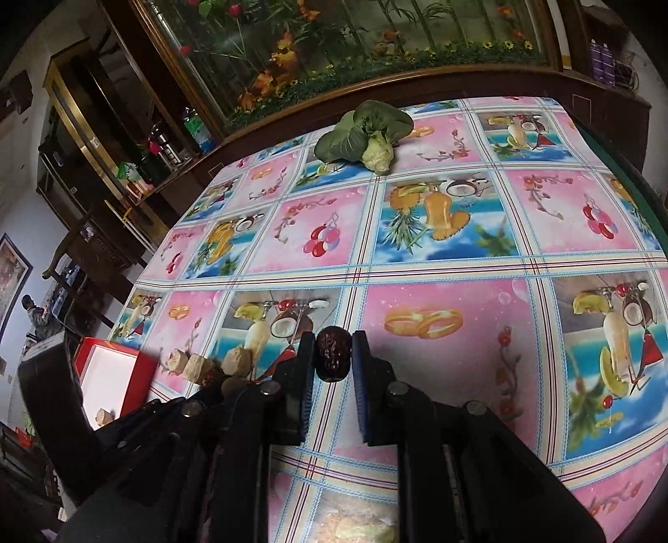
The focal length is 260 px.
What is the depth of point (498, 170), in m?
0.223
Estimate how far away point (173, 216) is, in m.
1.864
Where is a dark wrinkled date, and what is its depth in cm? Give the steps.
Pixel: (331, 355)
Endpoints: (330, 383), (335, 325)
Size in pixels = √((335 − 330)² + (383 − 325)²) = 58 px
True size ≈ 2.8 cm
Distance from the camera = focal length × true size ÷ size in pixels = 260 × 2.8 ÷ 58 = 12.6 cm
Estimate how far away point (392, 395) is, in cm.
7.3
